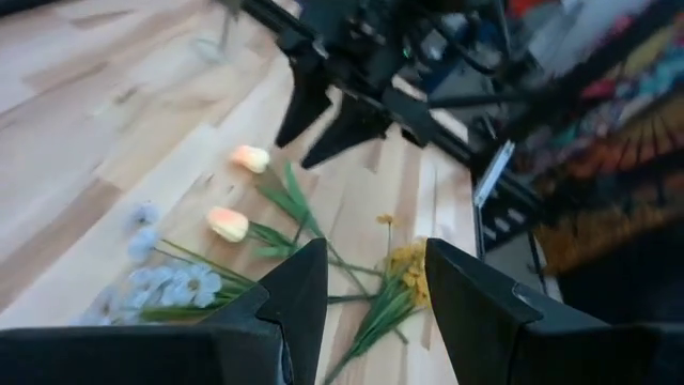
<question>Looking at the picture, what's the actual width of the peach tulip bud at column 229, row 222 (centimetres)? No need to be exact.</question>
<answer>approx. 4 centimeters</answer>
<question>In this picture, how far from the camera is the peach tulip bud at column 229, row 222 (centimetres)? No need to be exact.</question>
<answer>approx. 36 centimeters</answer>
